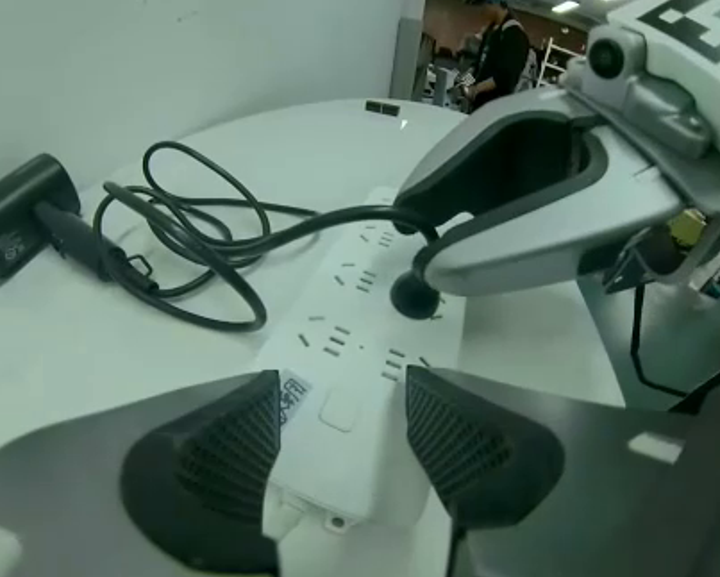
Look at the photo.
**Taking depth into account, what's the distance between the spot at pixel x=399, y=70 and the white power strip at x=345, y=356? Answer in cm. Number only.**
170.7

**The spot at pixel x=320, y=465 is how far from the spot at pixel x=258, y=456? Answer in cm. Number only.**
3.1

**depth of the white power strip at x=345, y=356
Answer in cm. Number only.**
12.3

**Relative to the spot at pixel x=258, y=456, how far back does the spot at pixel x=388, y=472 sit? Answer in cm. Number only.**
2.4

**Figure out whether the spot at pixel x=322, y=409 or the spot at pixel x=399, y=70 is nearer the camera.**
spot at pixel x=322, y=409

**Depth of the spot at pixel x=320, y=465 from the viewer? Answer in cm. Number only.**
10.2

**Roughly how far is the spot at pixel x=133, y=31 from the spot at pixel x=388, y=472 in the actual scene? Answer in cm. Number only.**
46.9

